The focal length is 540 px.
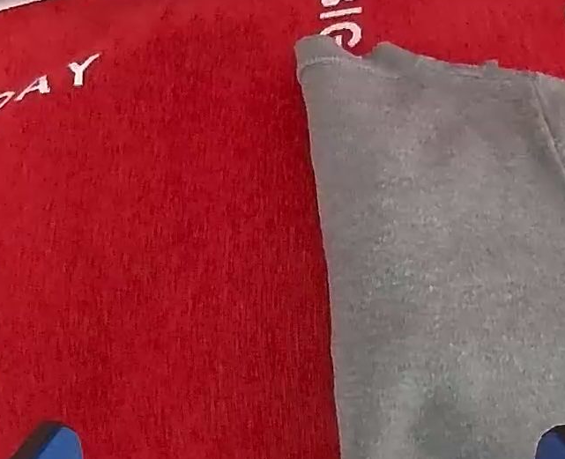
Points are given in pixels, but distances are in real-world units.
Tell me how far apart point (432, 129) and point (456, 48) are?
0.12 meters

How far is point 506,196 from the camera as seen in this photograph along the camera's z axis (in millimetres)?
290

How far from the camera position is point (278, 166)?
369mm

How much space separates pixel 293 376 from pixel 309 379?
0.033 ft

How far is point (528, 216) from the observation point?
0.938 ft

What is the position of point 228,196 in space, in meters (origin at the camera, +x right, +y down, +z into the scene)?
(-0.037, -0.022, 0.370)

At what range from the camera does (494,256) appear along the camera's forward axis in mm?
280

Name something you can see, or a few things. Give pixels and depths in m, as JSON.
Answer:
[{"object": "grey garment", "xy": [486, 285], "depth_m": 0.276}, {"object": "red cover", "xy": [213, 214], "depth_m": 0.369}]

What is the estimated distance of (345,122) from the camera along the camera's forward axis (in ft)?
1.02

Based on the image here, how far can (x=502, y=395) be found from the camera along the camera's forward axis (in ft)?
0.86

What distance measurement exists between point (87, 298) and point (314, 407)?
6.94 inches

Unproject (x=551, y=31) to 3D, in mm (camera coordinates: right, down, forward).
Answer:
(214, -164, 379)

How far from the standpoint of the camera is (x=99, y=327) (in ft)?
1.19

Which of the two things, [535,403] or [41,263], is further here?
[41,263]

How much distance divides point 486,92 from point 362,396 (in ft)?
0.67

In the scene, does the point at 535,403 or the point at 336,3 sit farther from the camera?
the point at 336,3

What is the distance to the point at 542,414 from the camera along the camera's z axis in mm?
261

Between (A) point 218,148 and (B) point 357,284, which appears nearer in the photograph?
(B) point 357,284
